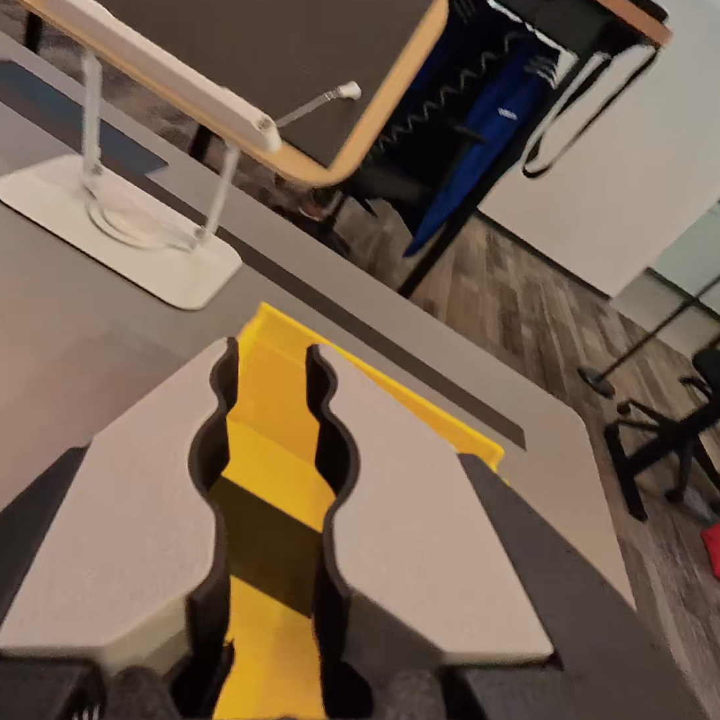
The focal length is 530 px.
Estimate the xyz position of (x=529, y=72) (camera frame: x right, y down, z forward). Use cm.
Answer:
(53.2, -94.6, 198.5)

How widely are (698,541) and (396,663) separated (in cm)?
294.1

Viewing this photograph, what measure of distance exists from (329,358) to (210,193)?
66.4cm

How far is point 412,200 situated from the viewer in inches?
77.34

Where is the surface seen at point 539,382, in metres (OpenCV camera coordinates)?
(0.866, 0.135, 2.898)

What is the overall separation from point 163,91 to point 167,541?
45.7 centimetres

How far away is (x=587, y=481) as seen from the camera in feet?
2.316

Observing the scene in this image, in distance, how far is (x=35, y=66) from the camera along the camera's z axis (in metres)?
0.703

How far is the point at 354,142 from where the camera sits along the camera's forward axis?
471 mm

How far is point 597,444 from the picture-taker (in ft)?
8.833

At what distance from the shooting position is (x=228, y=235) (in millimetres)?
656

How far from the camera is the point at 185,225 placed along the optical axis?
605 millimetres

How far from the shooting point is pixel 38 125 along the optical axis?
23.35 inches

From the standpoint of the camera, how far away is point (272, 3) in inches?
18.21

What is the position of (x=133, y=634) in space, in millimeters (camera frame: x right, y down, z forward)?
(-28, 33, 59)
